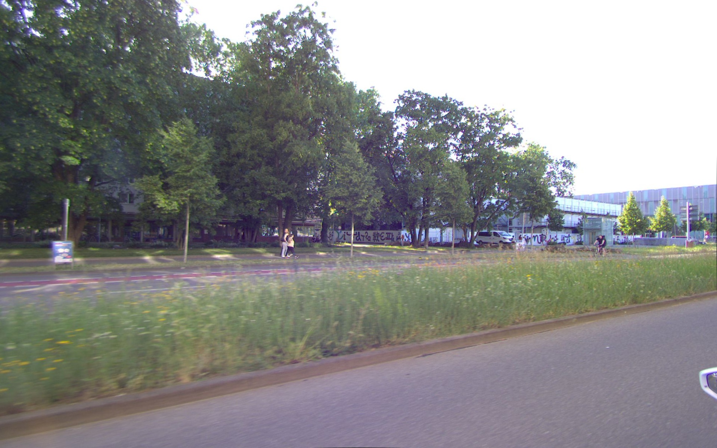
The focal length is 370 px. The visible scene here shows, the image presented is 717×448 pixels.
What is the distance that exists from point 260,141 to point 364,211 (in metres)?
9.16

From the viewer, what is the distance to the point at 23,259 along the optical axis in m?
18.3

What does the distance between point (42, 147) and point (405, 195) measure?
27376 millimetres

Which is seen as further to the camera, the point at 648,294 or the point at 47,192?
the point at 47,192

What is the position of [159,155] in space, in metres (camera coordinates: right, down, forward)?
(-11.11, -3.79, 20.24)

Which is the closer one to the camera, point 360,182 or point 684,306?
point 684,306

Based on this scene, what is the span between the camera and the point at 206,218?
23862mm

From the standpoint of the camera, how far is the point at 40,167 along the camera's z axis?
17.6 m

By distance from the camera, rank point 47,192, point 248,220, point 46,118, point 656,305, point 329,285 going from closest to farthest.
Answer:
1. point 329,285
2. point 656,305
3. point 46,118
4. point 47,192
5. point 248,220

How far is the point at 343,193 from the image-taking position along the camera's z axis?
22881mm

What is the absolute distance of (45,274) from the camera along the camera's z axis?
1356 centimetres

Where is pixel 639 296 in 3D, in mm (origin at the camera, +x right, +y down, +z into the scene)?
(5708, 1371, 7528)

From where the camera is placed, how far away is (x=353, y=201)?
76.5 ft

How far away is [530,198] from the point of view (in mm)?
32422

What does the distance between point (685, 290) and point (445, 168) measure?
20.3m

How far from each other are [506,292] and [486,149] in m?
29.8

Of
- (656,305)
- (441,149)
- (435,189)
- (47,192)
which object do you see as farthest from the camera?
(441,149)

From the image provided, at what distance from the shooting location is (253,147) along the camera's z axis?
25984 millimetres

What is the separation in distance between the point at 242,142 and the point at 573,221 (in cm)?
6829

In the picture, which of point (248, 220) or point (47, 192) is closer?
point (47, 192)

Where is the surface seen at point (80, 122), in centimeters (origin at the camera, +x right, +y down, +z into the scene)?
(-1372, -491, 1799)

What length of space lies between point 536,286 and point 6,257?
2408 cm

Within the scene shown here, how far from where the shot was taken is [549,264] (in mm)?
7672
